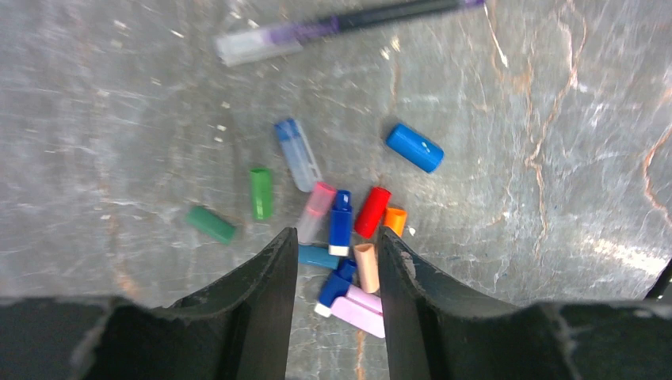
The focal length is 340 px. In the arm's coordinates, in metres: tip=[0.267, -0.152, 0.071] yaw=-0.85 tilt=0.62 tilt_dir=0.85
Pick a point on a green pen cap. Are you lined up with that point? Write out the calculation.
Green pen cap: pixel (260, 173)
Spot straight below the gripper: (345, 197)
Error right in the image ≈ -0.050 m
Error up in the image ≈ 0.014 m
Image right, in the arm's axes = (cos(yaw), sin(yaw)) = (cos(-0.85), sin(-0.85)) = (0.660, -0.751)
Image up, in the arm's axes = (-sin(yaw), cos(yaw)) = (0.751, 0.660)
Move = error right * image right + error up * image up = -0.050 * (0.660, -0.751) + 0.014 * (0.751, 0.660) = (-0.022, 0.047) m
Target = tip + move = (0.267, -0.152) + (-0.022, 0.047) = (0.245, -0.105) m
Length of the move = sqrt((-0.022)^2 + 0.047^2) = 0.052 m
Lined up (within 0.02 m)? 0.052 >= 0.02, so no
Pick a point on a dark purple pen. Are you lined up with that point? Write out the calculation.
Dark purple pen: pixel (253, 45)
Spot straight below the gripper: (345, 197)
Error right in the image ≈ -0.050 m
Error up in the image ≈ 0.084 m
Image right, in the arm's axes = (cos(yaw), sin(yaw)) = (cos(-0.85), sin(-0.85)) = (0.660, -0.751)
Image up, in the arm's axes = (-sin(yaw), cos(yaw)) = (0.751, 0.660)
Move = error right * image right + error up * image up = -0.050 * (0.660, -0.751) + 0.084 * (0.751, 0.660) = (0.030, 0.093) m
Target = tip + move = (0.267, -0.152) + (0.030, 0.093) = (0.297, -0.059) m
Length of the move = sqrt(0.030^2 + 0.093^2) = 0.098 m
Lined up (within 0.02 m)? 0.098 >= 0.02, so no
